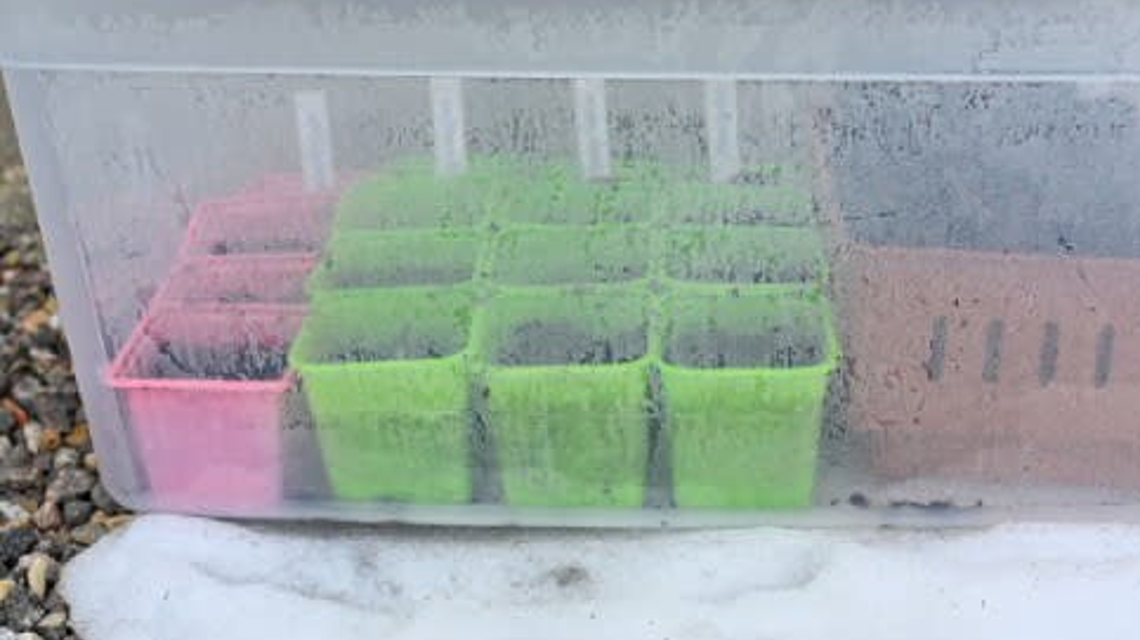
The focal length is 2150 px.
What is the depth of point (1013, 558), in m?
0.929
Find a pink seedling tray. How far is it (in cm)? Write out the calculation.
Position in the image: (208, 405)
Edges: (208, 305), (211, 511)
Apparent size = √((211 - 208)² + (511 - 305)²) = 206 px
True size ≈ 8.8 cm
Distance from the camera = focal length × true size / apparent size = 2150 × 8.8 / 206 = 91.8 cm
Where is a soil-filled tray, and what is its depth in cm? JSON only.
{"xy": [1030, 284], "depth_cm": 89.5}
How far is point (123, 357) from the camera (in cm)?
91.3
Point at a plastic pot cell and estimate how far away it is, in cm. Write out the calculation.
Position in the image: (570, 395)
Edges: (558, 289), (579, 506)
Apparent size = √((579 - 558)² + (506 - 289)²) = 218 px
True size ≈ 9.3 cm
Distance from the camera = focal length × true size / apparent size = 2150 × 9.3 / 218 = 91.7 cm
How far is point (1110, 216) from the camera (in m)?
0.879
